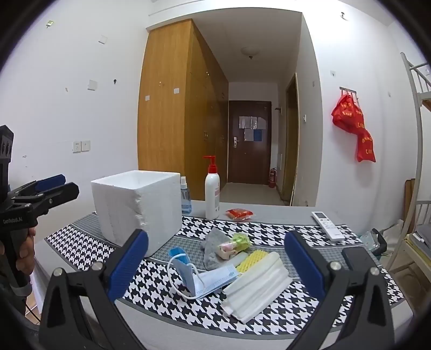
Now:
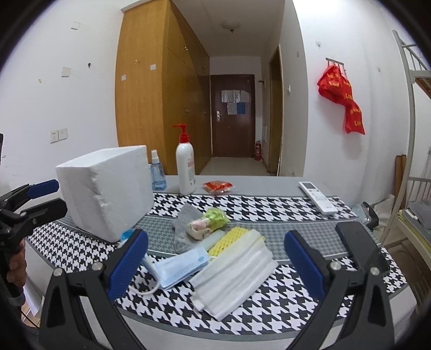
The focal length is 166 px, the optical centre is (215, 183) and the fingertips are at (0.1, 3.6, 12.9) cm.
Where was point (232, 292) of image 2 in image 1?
[256, 300]
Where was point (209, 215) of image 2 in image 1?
[236, 239]
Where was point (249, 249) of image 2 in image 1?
[270, 267]
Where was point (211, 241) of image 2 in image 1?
[237, 261]
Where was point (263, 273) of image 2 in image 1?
[280, 287]
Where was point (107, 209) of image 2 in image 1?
[146, 227]
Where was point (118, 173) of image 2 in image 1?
[156, 197]
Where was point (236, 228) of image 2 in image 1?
[258, 251]
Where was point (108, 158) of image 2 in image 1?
[151, 183]
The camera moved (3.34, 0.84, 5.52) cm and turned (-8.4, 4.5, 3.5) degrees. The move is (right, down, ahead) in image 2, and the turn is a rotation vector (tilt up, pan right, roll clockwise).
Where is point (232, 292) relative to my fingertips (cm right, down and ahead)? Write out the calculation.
In image 1: (256, 300)
Lens distortion: too large to triangulate
Depth ≈ 17.2 cm
Right of the camera ≈ 2.1 cm
Down from the camera ≈ 13.5 cm
From the fingertips = (right, down, depth) - fingertips = (2.1, 13.5, 17.2) - (0.1, 3.6, 12.9) = (2.0, 9.9, 4.3) cm
Would closing now pinch that exact spot? no
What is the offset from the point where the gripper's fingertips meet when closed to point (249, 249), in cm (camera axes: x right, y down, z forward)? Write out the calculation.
In image 1: (270, 267)
Lens distortion: too large to triangulate
Depth ≈ 20.4 cm
Right of the camera ≈ 4.4 cm
Down from the camera ≈ 8.8 cm
From the fingertips = (right, down, depth) - fingertips = (4.4, 8.8, 20.4) - (0.1, 3.6, 12.9) = (4.3, 5.2, 7.5) cm
Would closing now pinch that exact spot? no
